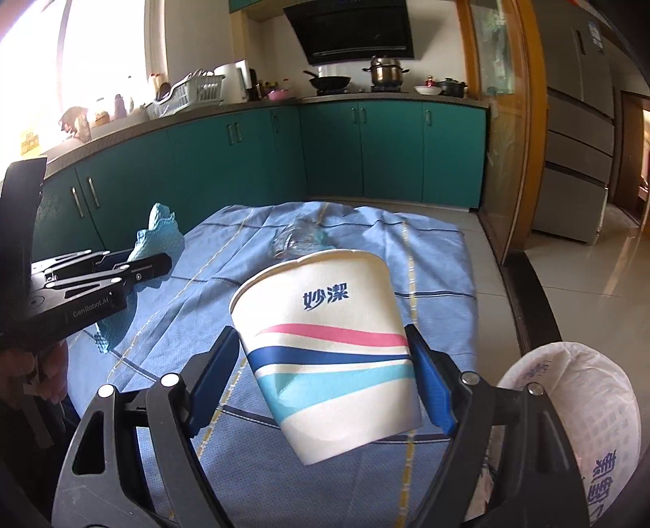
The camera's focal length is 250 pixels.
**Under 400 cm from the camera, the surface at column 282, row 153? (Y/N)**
Y

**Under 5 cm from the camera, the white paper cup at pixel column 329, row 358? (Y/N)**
N

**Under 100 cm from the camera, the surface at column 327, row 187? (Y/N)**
N

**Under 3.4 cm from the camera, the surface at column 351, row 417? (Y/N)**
N

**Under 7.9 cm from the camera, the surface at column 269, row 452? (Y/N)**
N

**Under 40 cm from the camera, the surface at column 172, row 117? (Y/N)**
N

